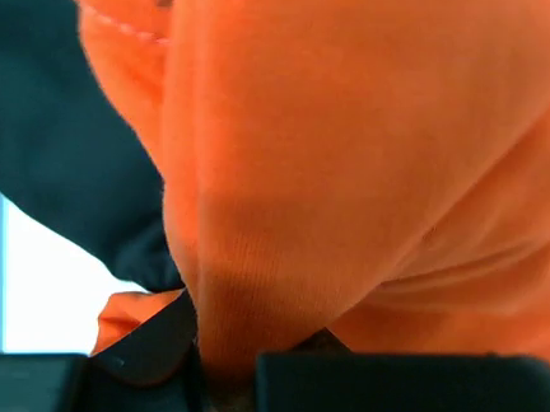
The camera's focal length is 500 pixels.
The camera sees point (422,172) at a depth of 10.0 centimeters.
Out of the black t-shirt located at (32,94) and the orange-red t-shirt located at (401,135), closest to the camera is the orange-red t-shirt.
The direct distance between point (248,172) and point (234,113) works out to 1.1 centimeters.
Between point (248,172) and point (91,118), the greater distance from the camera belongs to point (91,118).
